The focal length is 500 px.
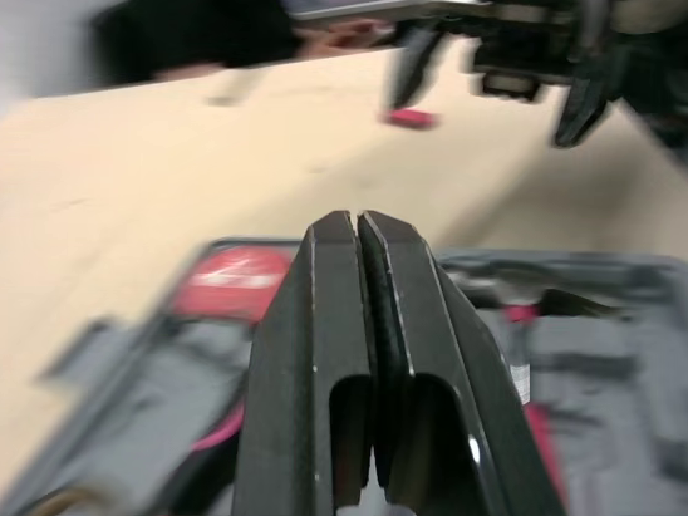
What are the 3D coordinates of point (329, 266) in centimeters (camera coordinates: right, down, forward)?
(-0.2, 0.1, 7.2)

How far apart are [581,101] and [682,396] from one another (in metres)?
0.12

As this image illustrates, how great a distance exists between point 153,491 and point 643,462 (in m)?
0.16

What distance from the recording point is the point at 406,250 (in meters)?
0.07

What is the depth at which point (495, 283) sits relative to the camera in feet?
0.72

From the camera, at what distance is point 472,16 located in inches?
10.04

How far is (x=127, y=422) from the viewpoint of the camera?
0.19m

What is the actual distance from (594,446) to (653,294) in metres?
0.08

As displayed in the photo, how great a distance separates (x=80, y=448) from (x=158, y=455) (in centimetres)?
3.5

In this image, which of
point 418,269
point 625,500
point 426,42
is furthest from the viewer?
point 426,42

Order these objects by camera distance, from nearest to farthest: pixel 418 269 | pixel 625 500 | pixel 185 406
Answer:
pixel 418 269, pixel 625 500, pixel 185 406

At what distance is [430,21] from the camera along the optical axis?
26.1cm

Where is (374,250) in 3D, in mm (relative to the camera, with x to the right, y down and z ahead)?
(5, -1, 77)

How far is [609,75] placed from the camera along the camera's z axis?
20.3 centimetres

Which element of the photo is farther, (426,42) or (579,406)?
(426,42)

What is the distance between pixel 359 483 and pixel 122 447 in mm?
151

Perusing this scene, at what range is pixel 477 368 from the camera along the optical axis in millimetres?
62

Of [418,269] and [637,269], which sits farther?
[637,269]

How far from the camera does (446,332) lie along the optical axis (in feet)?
0.21

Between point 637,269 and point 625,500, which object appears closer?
point 625,500

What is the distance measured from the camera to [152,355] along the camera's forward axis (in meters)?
0.22

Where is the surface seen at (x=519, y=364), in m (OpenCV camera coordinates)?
(0.065, 0.040, 0.185)

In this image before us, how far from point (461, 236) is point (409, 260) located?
21.5 cm
